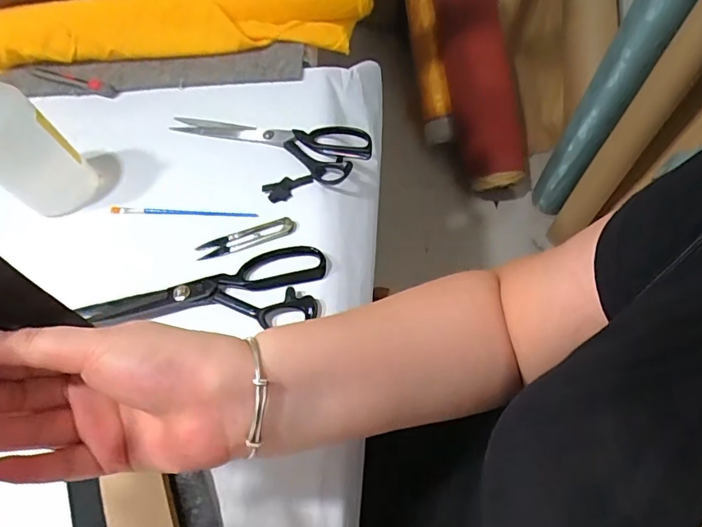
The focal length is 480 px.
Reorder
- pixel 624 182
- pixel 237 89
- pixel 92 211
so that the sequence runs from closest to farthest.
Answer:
pixel 92 211 → pixel 237 89 → pixel 624 182

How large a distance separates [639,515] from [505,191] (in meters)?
1.21

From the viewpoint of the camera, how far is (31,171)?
50.8cm

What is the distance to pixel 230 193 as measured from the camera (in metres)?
0.54

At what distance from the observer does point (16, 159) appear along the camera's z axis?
1.619ft

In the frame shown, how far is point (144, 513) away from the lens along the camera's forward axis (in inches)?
15.19

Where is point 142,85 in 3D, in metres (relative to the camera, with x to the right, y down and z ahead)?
(-0.270, -0.232, 0.658)

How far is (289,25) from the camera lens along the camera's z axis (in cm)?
64.2

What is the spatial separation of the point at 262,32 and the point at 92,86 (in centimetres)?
22.6

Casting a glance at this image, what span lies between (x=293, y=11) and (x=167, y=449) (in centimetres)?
56.1

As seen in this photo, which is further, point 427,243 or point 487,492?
point 427,243

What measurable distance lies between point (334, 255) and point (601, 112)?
30.18 inches

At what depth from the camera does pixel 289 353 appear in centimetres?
28.5

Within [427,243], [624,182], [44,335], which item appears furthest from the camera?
[427,243]

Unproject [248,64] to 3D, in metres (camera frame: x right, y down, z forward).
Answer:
(-0.130, -0.255, 0.634)

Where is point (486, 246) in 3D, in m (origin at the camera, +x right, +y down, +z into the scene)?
(0.367, -0.046, 1.280)

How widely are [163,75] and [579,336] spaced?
1.960 ft

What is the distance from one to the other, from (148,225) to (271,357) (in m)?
0.34

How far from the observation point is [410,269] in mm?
1265

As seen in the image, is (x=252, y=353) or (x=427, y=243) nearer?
(x=252, y=353)

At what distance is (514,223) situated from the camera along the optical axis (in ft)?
4.21

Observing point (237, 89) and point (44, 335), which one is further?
point (237, 89)

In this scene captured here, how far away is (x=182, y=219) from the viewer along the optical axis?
544 mm
